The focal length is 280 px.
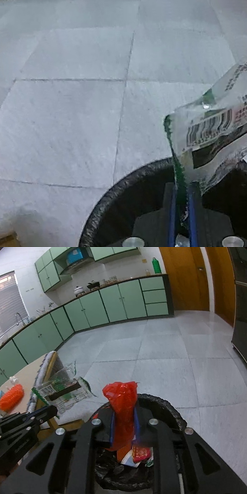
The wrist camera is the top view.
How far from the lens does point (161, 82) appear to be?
1.051m

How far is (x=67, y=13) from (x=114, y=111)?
0.969m

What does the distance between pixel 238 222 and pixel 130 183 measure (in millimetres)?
214

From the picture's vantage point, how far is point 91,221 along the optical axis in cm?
36.1

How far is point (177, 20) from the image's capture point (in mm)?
1458

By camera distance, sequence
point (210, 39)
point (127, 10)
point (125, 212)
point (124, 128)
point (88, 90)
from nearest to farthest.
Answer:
point (125, 212) < point (124, 128) < point (88, 90) < point (210, 39) < point (127, 10)

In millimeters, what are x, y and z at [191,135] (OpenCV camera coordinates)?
(25, 4, 100)

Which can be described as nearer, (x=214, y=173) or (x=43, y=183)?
(x=214, y=173)

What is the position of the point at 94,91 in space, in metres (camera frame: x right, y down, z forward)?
(-0.110, -0.117, 1.027)

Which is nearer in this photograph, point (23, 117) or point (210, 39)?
point (23, 117)

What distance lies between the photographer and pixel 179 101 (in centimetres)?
96.5

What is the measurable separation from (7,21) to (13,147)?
1118 millimetres

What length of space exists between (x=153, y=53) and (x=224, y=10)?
752 millimetres

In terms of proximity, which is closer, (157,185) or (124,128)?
(157,185)

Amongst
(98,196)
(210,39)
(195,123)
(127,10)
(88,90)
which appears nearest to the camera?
(195,123)

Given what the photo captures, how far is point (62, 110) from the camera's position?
96.6 centimetres

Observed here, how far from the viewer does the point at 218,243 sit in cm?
7.5

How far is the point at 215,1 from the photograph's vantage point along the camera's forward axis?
67.22 inches

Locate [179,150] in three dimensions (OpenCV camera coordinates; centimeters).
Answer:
(2.1, 1.0, 10.1)

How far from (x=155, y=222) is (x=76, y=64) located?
1134 millimetres

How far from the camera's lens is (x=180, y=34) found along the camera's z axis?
4.363 ft

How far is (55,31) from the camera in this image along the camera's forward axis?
4.646 feet

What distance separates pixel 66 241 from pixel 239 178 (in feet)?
1.490
